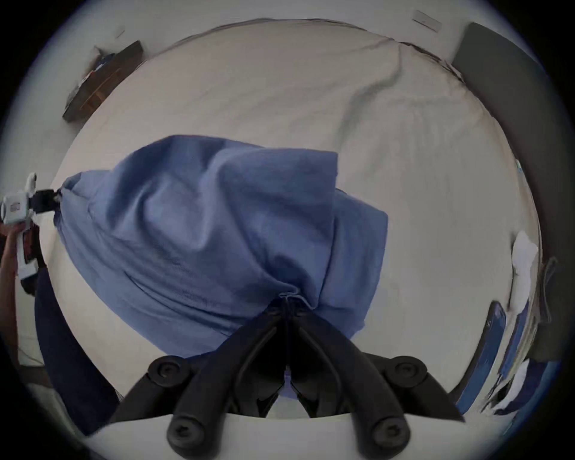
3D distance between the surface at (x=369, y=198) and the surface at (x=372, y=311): 0.082m
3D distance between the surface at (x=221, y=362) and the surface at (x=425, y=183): 0.195m
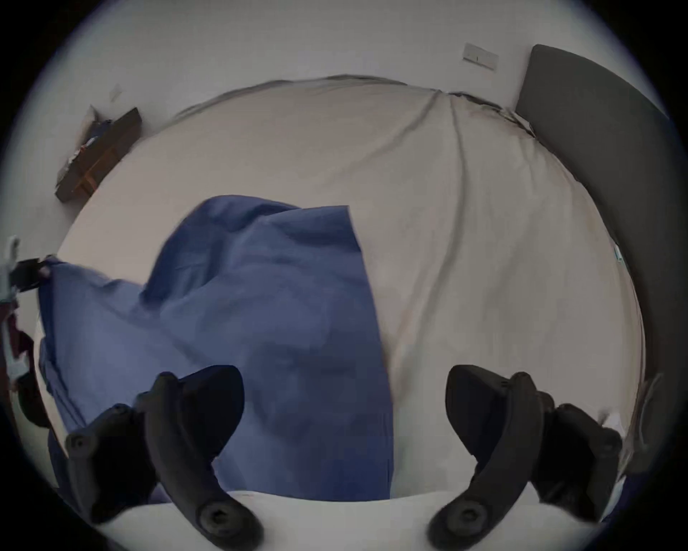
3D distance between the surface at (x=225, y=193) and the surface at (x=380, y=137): 0.234m
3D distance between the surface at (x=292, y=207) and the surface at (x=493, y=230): 0.207m
